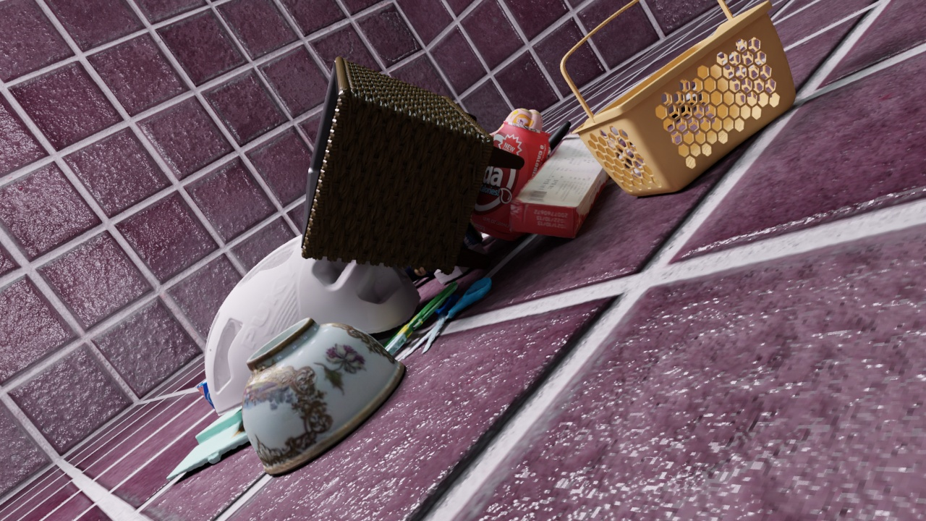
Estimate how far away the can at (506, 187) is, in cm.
85.5
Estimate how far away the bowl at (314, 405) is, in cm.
62.8
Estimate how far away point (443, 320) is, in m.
0.704
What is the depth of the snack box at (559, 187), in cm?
80.7
